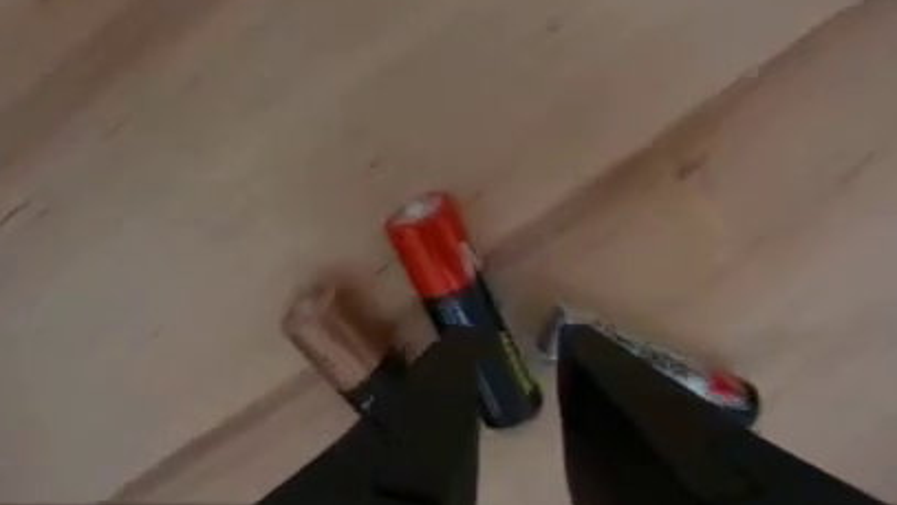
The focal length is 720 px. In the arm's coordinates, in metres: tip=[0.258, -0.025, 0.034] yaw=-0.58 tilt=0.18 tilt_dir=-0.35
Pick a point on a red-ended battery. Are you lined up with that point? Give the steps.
Red-ended battery: pixel (428, 234)
Where the gripper would land: (477, 296)
Offset right in the picture ≈ -0.009 m
Offset up in the picture ≈ 0.012 m
Picture right, in the arm's axes = (cos(yaw), sin(yaw)) = (cos(-0.58), sin(-0.58)) = (0.836, -0.548)
Picture up, in the arm's axes = (-sin(yaw), cos(yaw)) = (0.548, 0.836)
Move = offset right × picture right + offset up × picture up = -0.009 × (0.836, -0.548) + 0.012 × (0.548, 0.836) = (-0.001, 0.015) m
New position = tip + move = (0.258, -0.025) + (-0.001, 0.015) = (0.257, -0.010) m
Length of the move = √((-0.001)² + 0.015²) = 0.015 m
Lined up (within 0.02 m)? 0.015 < 0.02, so yes
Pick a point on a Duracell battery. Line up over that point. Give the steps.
Duracell battery: pixel (340, 338)
Where the gripper would land: (477, 296)
Offset right in the picture ≈ -0.025 m
Offset up in the picture ≈ -0.011 m
Picture right, in the arm's axes = (cos(yaw), sin(yaw)) = (cos(-0.58), sin(-0.58)) = (0.836, -0.548)
Picture up, in the arm's axes = (-sin(yaw), cos(yaw)) = (0.548, 0.836)
Move = offset right × picture right + offset up × picture up = -0.025 × (0.836, -0.548) + (-0.011) × (0.548, 0.836) = (-0.027, 0.005) m
New position = tip + move = (0.258, -0.025) + (-0.027, 0.005) = (0.231, -0.020) m
Length of the move = √((-0.027)² + 0.005²) = 0.027 m
Already lined up (within 0.02 m)? 0.027 ≥ 0.02, so no
